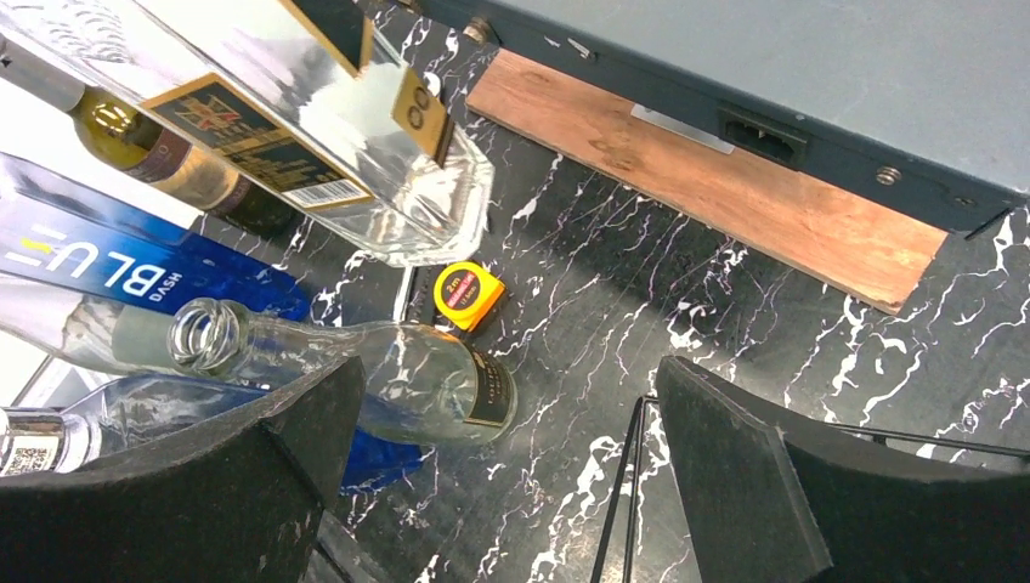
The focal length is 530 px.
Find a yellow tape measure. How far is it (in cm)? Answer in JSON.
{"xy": [467, 290], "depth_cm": 48.9}
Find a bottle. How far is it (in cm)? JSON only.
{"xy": [437, 385], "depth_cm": 33.5}
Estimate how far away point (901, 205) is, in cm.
17.0
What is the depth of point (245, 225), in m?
0.580
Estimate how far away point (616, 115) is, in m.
0.496
